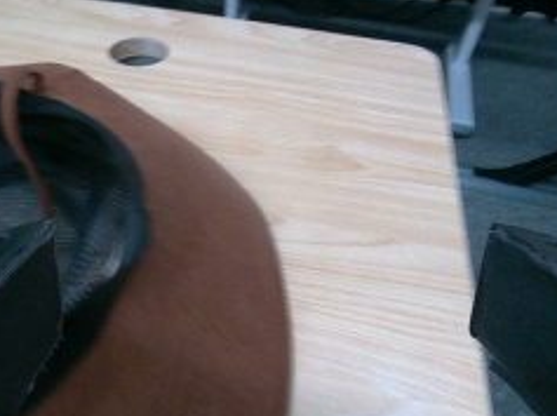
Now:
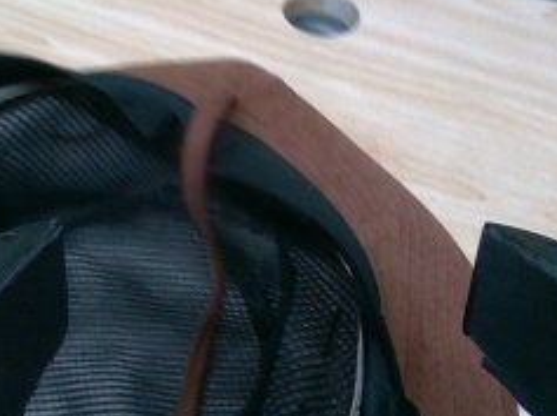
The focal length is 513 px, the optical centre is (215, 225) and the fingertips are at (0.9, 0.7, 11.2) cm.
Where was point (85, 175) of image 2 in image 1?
out of view
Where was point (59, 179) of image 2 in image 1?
out of view
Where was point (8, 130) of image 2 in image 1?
out of view
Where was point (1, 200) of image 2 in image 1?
out of view
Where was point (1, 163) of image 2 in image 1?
out of view
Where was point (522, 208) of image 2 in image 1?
[287, 156]
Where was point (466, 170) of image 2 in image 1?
[247, 138]
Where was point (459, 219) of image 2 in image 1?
[242, 169]
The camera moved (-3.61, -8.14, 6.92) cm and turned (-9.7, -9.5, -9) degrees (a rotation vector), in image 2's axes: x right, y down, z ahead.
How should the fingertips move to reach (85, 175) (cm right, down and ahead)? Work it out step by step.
Match in image 1: out of view, so can't triangulate
Depth by eye: about 19.3 cm
Right of the camera = (x - centre x) * depth / focal length = (85 - 215) * 19.3 / 513 = -4.9 cm
Down from the camera = (y - centre y) * depth / focal length = (175 - 225) * 19.3 / 513 = -1.9 cm
Offset = (right, down, depth) - fingertips = (-4.9, -1.9, 19.3) - (0.9, 0.7, 11.2) = (-5.8, -2.6, 8.1) cm
If I closed now, would that point be between the fingertips? no
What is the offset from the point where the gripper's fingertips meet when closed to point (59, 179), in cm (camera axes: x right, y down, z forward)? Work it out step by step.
Match in image 1: out of view, so can't triangulate
Depth by eye: about 19.2 cm
Right of the camera = (x - centre x) * depth / focal length = (59 - 215) * 19.2 / 513 = -5.8 cm
Down from the camera = (y - centre y) * depth / focal length = (179 - 225) * 19.2 / 513 = -1.7 cm
Offset = (right, down, depth) - fingertips = (-5.8, -1.7, 19.2) - (0.9, 0.7, 11.2) = (-6.7, -2.4, 8.0) cm
If I closed now, would that point be between the fingertips? no
